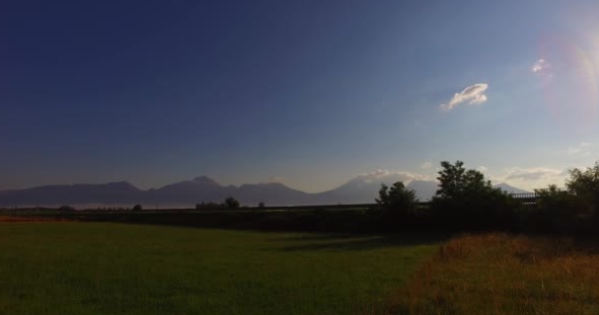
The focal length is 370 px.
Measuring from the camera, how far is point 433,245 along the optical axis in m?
30.0

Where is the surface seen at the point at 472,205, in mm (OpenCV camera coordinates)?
(22495, 6198, 47927)

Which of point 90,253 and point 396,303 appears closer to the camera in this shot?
point 396,303

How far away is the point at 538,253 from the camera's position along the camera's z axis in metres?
20.9

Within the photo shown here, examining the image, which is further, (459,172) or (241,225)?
(241,225)

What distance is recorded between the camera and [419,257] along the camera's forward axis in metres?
22.2

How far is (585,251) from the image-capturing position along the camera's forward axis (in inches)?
882

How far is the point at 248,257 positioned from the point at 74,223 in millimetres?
64183

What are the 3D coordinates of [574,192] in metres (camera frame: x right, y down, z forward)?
(29.25, 3.79, 39.28)

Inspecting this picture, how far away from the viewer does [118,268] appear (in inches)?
736

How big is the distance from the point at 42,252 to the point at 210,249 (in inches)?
439

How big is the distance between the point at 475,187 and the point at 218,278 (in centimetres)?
4332

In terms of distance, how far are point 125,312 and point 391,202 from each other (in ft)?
157

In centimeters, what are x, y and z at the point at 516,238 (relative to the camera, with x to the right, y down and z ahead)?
(1773, 664, 3016)

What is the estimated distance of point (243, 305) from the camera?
1194 centimetres

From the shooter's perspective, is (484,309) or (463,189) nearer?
(484,309)

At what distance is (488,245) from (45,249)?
31.7 meters

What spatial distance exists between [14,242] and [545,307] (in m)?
38.6

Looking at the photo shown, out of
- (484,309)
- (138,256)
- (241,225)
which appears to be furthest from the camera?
(241,225)

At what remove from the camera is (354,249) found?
27846 mm

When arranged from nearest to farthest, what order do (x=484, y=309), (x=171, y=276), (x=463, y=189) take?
(x=484, y=309)
(x=171, y=276)
(x=463, y=189)

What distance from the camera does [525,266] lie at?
1709cm

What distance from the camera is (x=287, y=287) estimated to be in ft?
47.1
